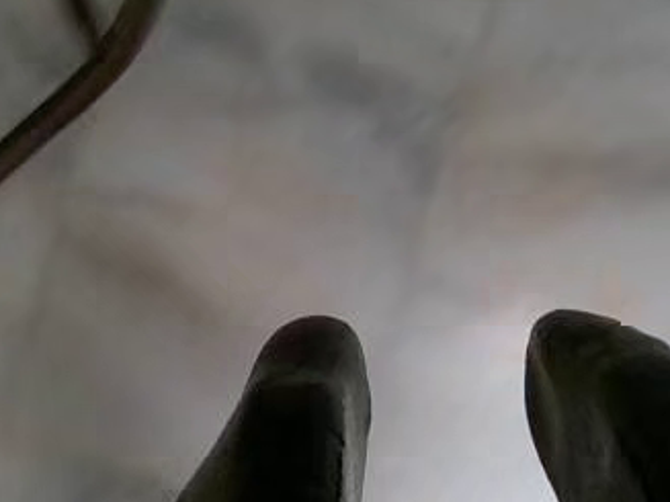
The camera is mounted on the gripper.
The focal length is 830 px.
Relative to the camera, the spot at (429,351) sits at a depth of 64.2 cm.
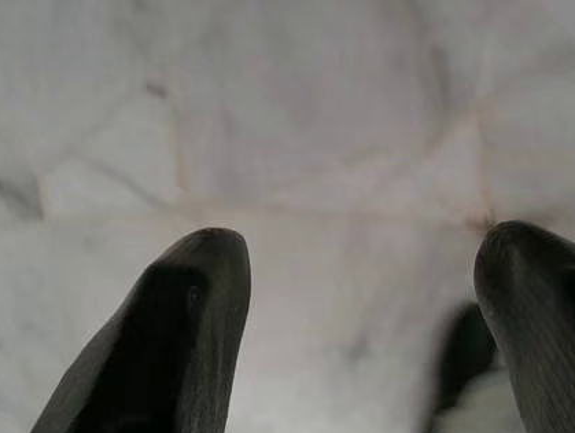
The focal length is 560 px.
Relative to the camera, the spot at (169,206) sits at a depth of 75.4 cm.
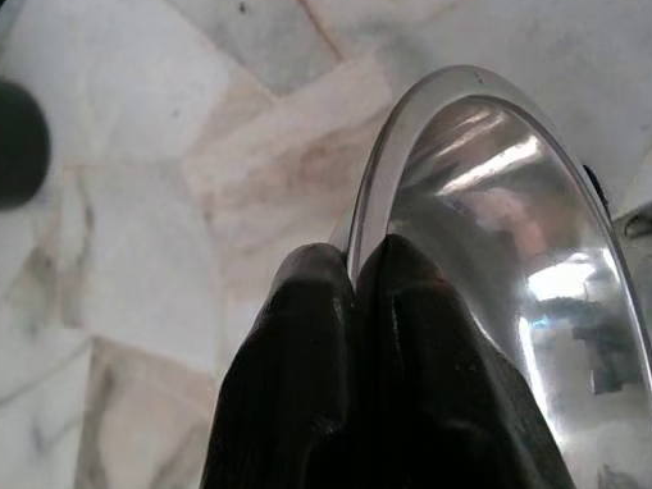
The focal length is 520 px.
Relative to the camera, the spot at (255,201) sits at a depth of 78.2 cm.
